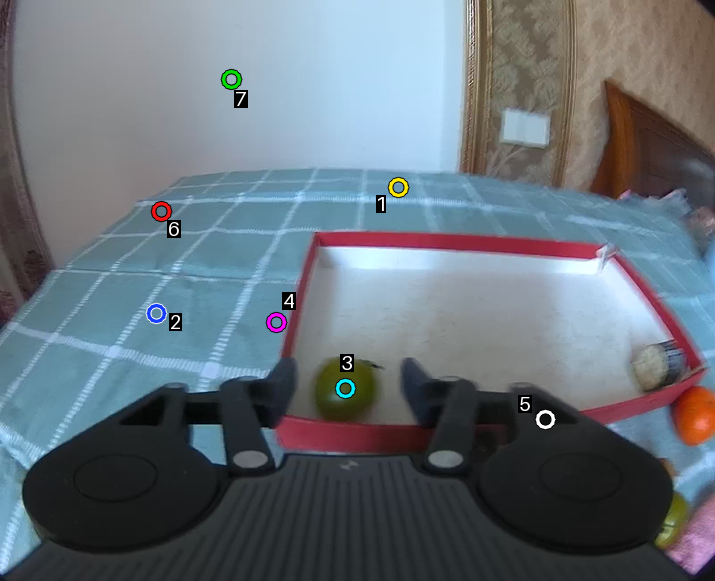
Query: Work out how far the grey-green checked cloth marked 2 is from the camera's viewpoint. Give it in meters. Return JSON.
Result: {"estimate_m": 0.247}
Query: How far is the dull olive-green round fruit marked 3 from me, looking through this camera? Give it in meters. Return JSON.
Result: {"estimate_m": 0.159}
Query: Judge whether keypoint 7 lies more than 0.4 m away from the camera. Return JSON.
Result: {"estimate": true}
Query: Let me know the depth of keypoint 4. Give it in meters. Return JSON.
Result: {"estimate_m": 0.243}
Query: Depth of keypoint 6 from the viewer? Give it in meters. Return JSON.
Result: {"estimate_m": 0.442}
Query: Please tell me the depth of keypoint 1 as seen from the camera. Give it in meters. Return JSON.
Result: {"estimate_m": 0.514}
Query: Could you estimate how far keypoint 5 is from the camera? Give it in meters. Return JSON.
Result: {"estimate_m": 0.077}
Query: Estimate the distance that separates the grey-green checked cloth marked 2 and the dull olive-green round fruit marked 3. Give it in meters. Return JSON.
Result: {"estimate_m": 0.184}
